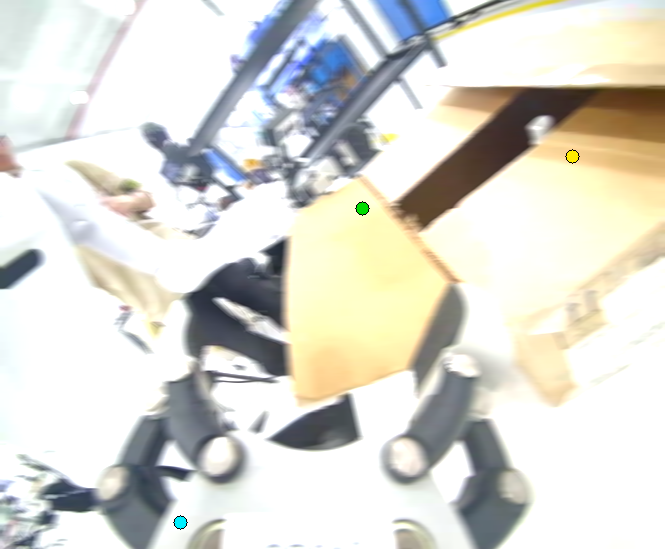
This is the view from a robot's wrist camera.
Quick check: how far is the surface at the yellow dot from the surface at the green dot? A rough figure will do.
Roughly 18 centimetres.

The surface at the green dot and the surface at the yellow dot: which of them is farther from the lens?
The more distant is the surface at the green dot.

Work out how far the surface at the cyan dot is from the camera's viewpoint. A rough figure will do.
Roughly 5 centimetres.

